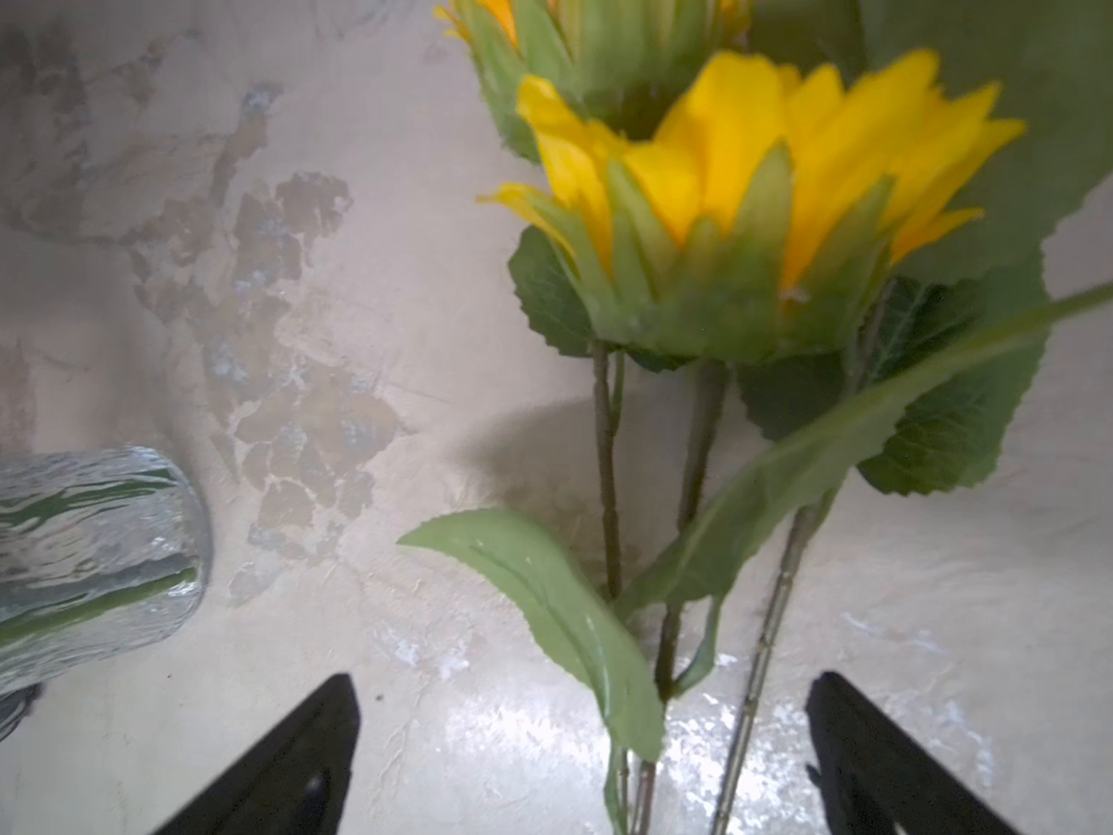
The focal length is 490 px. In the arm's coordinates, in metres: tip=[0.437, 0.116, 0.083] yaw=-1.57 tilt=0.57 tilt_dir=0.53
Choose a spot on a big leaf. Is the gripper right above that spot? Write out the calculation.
Big leaf: pixel (613, 675)
Where the gripper would land: (615, 661)
Gap right in the image ≈ -0.001 m
Gap up in the image ≈ -0.004 m
Image right, in the arm's axes = (cos(yaw), sin(yaw)) = (cos(-1.57), sin(-1.57)) = (0.001, -1.000)
Image up, in the arm's axes = (-sin(yaw), cos(yaw)) = (1.000, 0.001)
Move = gap right · image right + gap up · image up = -0.001 · (0.001, -1.000) + (-0.004) · (1.000, 0.001) = (-0.004, 0.001) m
Target = tip + move = (0.437, 0.116) + (-0.004, 0.001) = (0.433, 0.117) m
Distance to move = √((-0.004)² + 0.001²) = 0.004 m
Lined up (within 0.02 m)? 0.004 < 0.02, so yes
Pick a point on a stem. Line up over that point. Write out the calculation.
Stem: pixel (704, 436)
Where the gripper would land: (615, 661)
Gap right in the image ≈ 0.017 m
Gap up in the image ≈ 0.050 m
Image right, in the arm's axes = (cos(yaw), sin(yaw)) = (cos(-1.57), sin(-1.57)) = (0.001, -1.000)
Image up, in the arm's axes = (-sin(yaw), cos(yaw)) = (1.000, 0.001)
Move = gap right · image right + gap up · image up = 0.017 · (0.001, -1.000) + 0.050 · (1.000, 0.001) = (0.050, -0.017) m
Target = tip + move = (0.437, 0.116) + (0.050, -0.017) = (0.487, 0.099) m
Distance to move = √(0.050² + (-0.017)²) = 0.053 m
Lined up already (within 0.02 m)? 0.053 ≥ 0.02, so no
